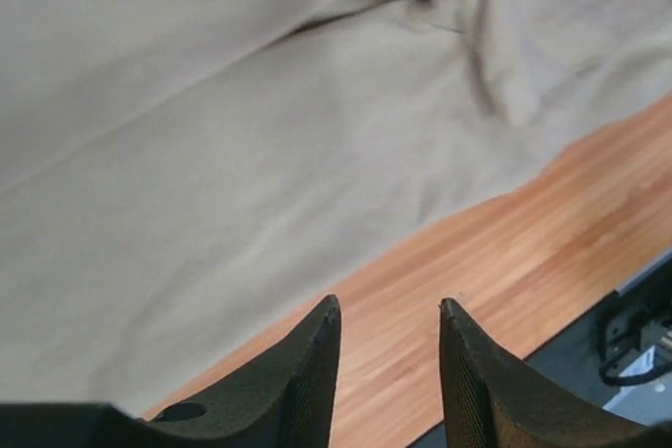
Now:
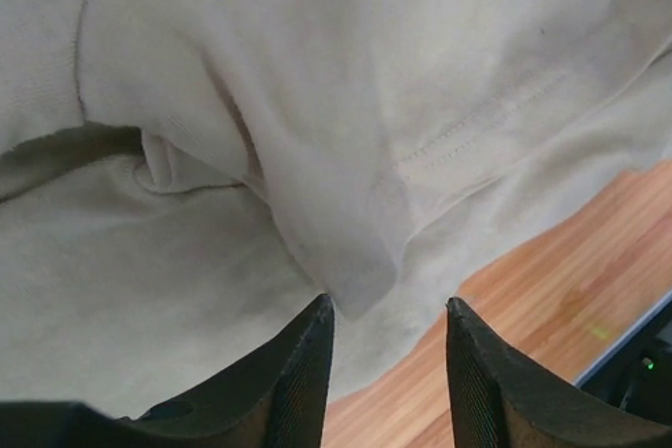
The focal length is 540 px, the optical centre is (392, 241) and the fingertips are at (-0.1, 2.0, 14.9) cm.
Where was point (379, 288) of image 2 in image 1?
[520, 117]
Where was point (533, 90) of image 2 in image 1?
[622, 0]
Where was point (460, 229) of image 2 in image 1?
[569, 99]
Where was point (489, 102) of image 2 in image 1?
[595, 5]
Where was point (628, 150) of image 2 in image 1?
out of view
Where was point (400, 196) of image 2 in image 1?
[539, 60]
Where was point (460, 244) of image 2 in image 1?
[565, 109]
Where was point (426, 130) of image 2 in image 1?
[558, 17]
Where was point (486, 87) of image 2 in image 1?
out of view
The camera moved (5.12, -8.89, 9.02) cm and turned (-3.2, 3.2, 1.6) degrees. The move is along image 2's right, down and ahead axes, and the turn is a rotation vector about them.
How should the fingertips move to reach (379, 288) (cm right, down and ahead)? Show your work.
Same point in image 1: (520, 117)
Lens distortion: small
Without the rotation = (520, 117) rotated by (3.2, -3.2, -1.6) degrees = (486, 83)
Parallax in y = 83 − 288 = -205 px
Pixels from centre = 83 − 241 = -158 px
Depth = (focal length × move down − pixels from centre × move ahead) / parallax = (540 × (-8.89) − (-158) × 9.02) / (-205) = (-4800.6 − (-1425.16)) / (-205) = -3375.44 / (-205) = 16.5 cm
Right of the camera = (x − centre x) × depth / focal length = (379 − 392) × 16.5 / 540 = -0.4 cm
Down from the camera = (y − centre y) × depth / focal length = (288 − 241) × 16.5 / 540 = 1.4 cm
From the fingertips = (right, down, depth) − fingertips = (-0.4, 1.4, 16.5) − (-0.1, 2.0, 14.9) = (-0.3, -0.6, 1.6) cm
Between the fingers? maybe
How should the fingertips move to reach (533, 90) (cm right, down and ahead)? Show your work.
Same point in image 1: (622, 0)
Lens distortion: small
Without the rotation = (622, 0) rotated by (3.2, -3.2, -1.6) degrees = (586, -37)
Parallax in y = -37 − 90 = -127 px
Pixels from centre = -37 − 241 = -278 px
Depth = (focal length × move down − pixels from centre × move ahead) / parallax = (540 × (-8.89) − (-278) × 9.02) / (-127) = (-4800.6 − (-2507.56)) / (-127) = -2293.04 / (-127) = 18.1 cm
Right of the camera = (x − centre x) × depth / focal length = (533 − 392) × 18.1 / 540 = 4.7 cm
Down from the camera = (y − centre y) × depth / focal length = (90 − 241) × 18.1 / 540 = -5.1 cm
From the fingertips = (right, down, depth) − fingertips = (4.7, -5.1, 18.1) − (-0.1, 2.0, 14.9) = (4.8, -7.1, 3.2) cm
Between the fingers? no
